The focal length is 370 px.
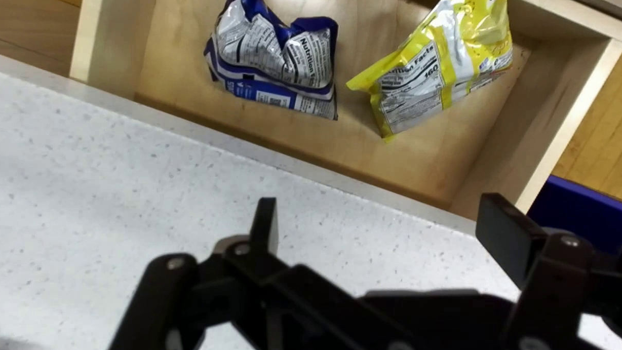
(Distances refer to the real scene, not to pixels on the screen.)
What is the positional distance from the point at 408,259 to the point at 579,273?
15.7cm

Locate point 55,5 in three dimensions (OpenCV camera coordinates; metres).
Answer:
(-0.548, -0.363, 0.793)

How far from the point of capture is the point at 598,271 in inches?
4.33

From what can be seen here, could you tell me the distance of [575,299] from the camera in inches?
3.23

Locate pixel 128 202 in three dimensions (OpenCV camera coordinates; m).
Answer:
(-0.114, 0.017, 0.234)

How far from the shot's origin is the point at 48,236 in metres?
0.241

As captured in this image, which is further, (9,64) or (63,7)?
(63,7)

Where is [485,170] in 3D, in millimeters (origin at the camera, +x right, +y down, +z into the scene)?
(166, -4, 359)

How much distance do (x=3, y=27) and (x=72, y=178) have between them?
360 millimetres

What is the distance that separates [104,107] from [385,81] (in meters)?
0.175

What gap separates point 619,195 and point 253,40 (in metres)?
1.316

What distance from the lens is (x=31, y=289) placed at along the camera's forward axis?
254 mm

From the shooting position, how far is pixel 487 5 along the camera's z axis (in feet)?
0.768

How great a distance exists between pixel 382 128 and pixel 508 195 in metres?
0.121

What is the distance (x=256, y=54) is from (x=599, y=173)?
48.47 inches

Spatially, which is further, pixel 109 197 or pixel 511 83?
pixel 511 83

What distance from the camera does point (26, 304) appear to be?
25.8cm

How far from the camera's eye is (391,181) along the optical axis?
0.392 m

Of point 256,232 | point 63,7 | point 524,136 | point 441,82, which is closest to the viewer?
point 256,232

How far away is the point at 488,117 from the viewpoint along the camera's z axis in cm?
37.1

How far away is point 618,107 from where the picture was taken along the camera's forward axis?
41.79 inches

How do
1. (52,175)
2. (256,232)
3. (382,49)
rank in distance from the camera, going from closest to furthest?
(256,232)
(52,175)
(382,49)

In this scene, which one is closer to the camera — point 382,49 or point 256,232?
point 256,232
